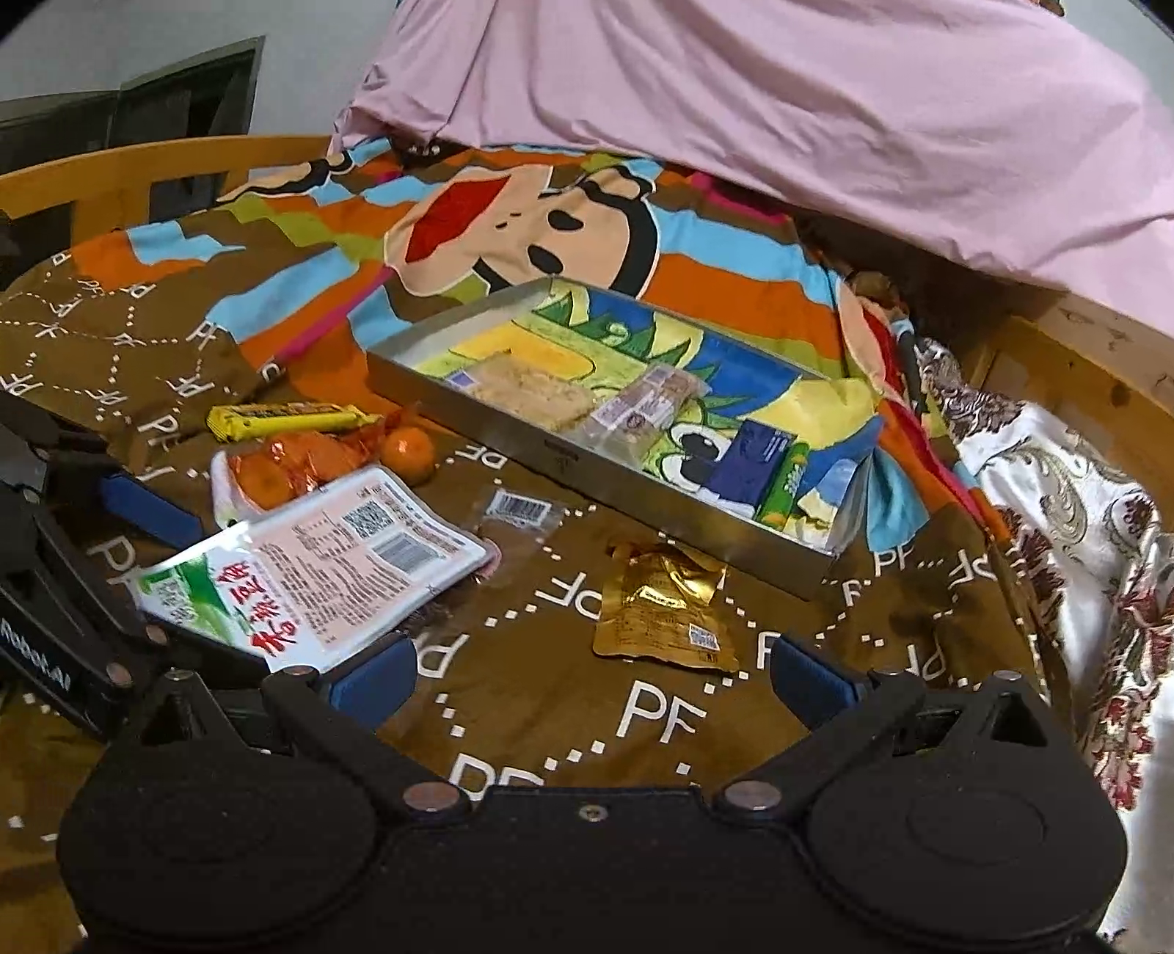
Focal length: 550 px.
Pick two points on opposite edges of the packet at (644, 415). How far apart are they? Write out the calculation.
True span ≈ 4.0 cm
Opposite edges: (619, 392), (662, 432)
Span in the image = √((662 - 619)² + (432 - 392)²) = 59 px
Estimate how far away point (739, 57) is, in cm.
56.7
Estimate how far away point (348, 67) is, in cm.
91.3
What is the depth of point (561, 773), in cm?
17.1
